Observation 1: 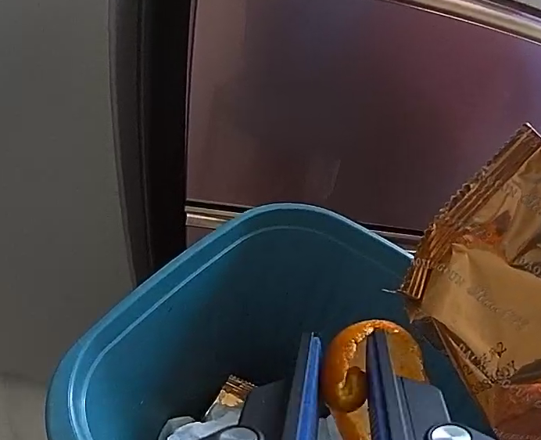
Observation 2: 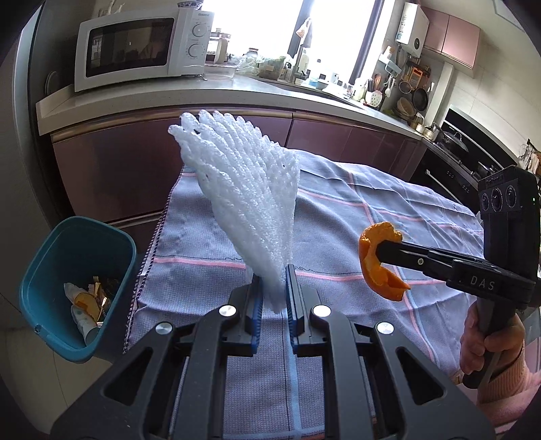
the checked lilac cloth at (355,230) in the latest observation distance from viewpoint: 278 mm
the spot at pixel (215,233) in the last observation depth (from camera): 215 mm
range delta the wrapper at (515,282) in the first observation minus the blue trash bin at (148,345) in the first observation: -100 mm
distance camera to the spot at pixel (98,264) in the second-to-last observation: 534 mm
